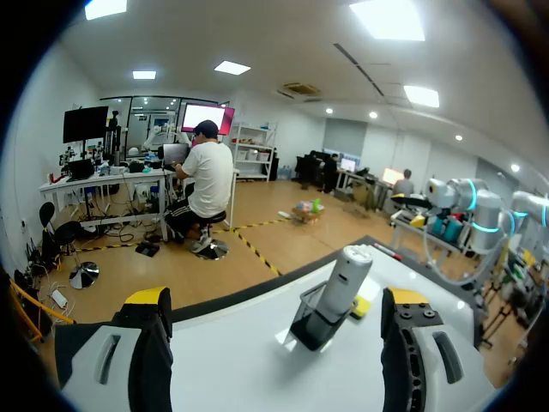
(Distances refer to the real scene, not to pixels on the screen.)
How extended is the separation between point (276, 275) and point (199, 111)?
1.960 metres

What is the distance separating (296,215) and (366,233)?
4.173 feet

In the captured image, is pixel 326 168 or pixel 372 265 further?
pixel 326 168

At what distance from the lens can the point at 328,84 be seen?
9.611 ft

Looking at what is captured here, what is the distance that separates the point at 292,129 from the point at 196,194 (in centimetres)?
467.4

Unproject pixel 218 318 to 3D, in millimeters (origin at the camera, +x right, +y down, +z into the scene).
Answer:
(-116, 202, 291)

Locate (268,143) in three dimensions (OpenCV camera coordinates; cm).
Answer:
(-29.0, -198.8, 500.6)

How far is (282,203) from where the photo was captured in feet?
11.462

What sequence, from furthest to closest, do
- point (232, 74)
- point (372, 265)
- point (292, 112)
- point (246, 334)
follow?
1. point (292, 112)
2. point (232, 74)
3. point (372, 265)
4. point (246, 334)

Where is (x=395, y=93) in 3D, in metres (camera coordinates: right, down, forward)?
(2.116, -2.159, 2.243)

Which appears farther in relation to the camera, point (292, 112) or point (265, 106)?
point (292, 112)

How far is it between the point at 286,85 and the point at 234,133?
73.02 inches

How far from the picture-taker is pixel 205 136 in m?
1.330

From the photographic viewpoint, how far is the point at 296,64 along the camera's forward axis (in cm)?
232.8

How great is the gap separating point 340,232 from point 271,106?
3990mm

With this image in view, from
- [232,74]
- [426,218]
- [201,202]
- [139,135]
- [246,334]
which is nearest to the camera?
[246,334]

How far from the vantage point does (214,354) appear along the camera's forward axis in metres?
0.215

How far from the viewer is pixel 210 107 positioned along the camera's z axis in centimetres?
175.6

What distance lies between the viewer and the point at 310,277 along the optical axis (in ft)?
1.506

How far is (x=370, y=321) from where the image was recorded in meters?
0.326

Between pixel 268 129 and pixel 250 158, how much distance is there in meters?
1.020

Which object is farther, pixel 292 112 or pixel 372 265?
pixel 292 112

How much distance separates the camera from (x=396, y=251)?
2.199ft
